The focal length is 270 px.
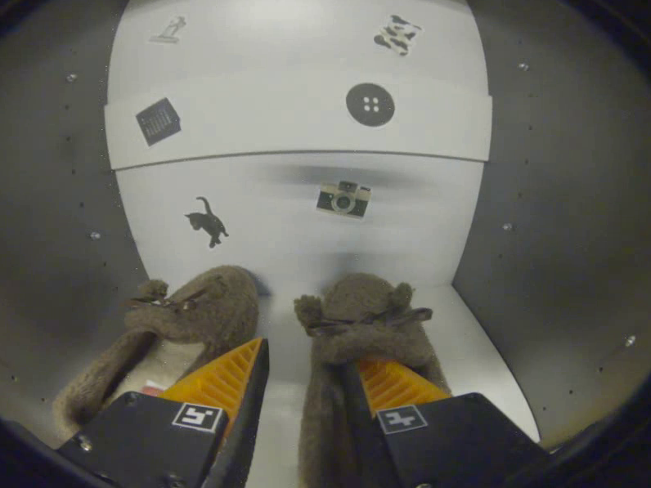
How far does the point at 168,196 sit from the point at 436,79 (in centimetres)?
26.7

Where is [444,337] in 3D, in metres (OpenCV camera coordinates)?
(0.114, 0.100, 0.222)

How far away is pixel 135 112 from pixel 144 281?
0.659ft

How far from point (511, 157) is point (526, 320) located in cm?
15.3

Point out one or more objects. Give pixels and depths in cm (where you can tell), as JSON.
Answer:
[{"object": "back wall", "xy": [294, 218], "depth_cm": 23.2}, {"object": "shoe cabinet", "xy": [16, 210]}]

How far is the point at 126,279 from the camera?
8.25 inches

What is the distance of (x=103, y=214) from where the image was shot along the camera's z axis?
0.177 metres

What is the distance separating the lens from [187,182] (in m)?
0.206

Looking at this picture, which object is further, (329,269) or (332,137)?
(329,269)

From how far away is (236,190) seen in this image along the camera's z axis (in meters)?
0.215

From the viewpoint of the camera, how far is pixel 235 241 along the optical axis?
0.239 m

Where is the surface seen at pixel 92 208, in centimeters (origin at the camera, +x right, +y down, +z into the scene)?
(-19.6, -3.6, 16.2)

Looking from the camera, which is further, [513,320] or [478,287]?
[478,287]

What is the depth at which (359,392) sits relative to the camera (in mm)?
93

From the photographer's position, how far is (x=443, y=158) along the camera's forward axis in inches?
8.36

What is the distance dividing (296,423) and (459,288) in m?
0.228

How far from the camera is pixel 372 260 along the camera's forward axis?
0.857 ft
